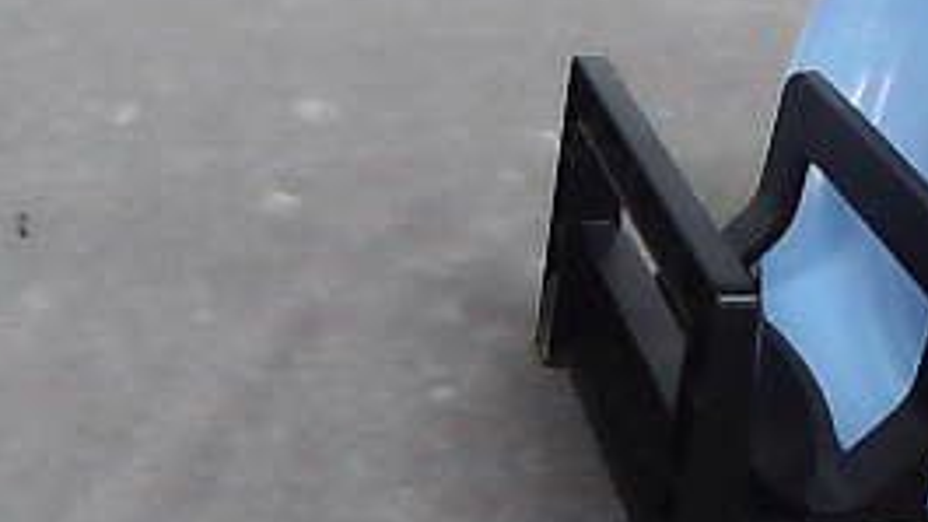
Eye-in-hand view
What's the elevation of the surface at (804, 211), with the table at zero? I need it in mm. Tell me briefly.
It's 41 millimetres up.
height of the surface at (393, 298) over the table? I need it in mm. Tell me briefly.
It's 0 millimetres up.
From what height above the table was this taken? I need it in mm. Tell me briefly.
It's 210 millimetres up.
